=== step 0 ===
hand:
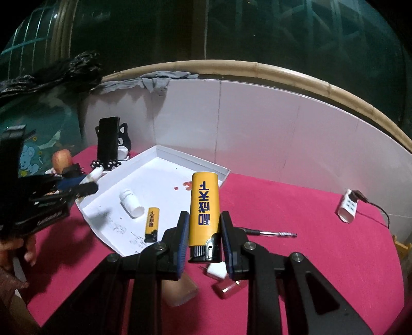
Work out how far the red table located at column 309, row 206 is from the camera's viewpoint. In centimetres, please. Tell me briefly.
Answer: Close to 33.7 cm.
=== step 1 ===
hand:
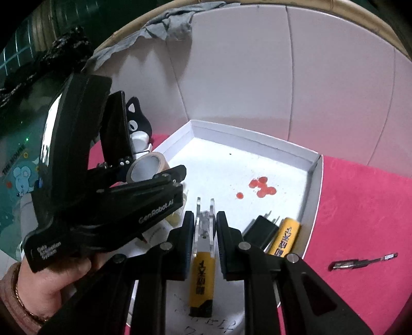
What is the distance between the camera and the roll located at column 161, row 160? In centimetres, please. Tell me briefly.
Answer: The depth is 16.8 cm.
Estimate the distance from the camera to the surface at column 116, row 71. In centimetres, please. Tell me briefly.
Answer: It's roughly 26.6 cm from the lens.
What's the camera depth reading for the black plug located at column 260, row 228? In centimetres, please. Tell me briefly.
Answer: 16.0 cm from the camera.
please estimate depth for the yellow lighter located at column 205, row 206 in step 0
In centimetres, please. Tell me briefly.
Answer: It's about 12.1 cm away.
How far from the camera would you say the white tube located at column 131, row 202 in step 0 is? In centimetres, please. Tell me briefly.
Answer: The depth is 28.9 cm.
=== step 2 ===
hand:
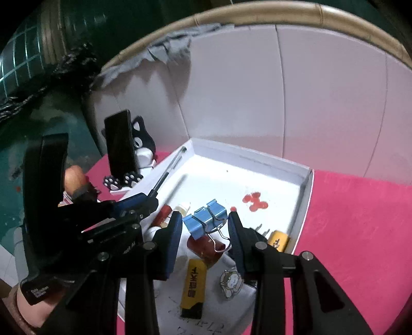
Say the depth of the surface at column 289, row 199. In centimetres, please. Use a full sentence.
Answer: The camera is 22.1 cm from the surface at column 289, row 199.
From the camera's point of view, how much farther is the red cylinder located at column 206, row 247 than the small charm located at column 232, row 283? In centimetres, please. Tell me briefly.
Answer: About 2.9 cm further away.
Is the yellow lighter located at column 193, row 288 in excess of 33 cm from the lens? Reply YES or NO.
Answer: NO
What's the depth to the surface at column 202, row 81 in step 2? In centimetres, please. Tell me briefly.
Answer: It's roughly 24.0 cm from the lens.
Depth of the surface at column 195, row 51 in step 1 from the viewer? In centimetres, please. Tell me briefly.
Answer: Approximately 19.7 cm.
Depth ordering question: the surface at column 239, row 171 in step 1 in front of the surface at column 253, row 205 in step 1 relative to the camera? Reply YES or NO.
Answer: NO
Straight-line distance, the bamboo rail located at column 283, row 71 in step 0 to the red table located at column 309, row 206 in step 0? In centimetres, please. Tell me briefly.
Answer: Looks like 35.1 cm.
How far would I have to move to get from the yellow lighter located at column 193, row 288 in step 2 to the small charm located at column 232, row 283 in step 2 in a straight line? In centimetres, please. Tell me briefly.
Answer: About 4.4 cm, straight-line.
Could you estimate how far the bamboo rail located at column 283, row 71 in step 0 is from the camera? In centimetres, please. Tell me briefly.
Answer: Depth: 30.1 cm.
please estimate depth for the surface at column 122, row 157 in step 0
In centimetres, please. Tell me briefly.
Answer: Maybe 45.6 cm.
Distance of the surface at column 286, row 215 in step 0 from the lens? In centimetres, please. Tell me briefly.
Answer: Looks like 31.8 cm.
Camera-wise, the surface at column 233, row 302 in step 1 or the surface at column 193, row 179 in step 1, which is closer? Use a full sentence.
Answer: The closer one is the surface at column 233, row 302 in step 1.
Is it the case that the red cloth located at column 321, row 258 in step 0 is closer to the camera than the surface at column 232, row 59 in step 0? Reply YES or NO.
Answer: YES
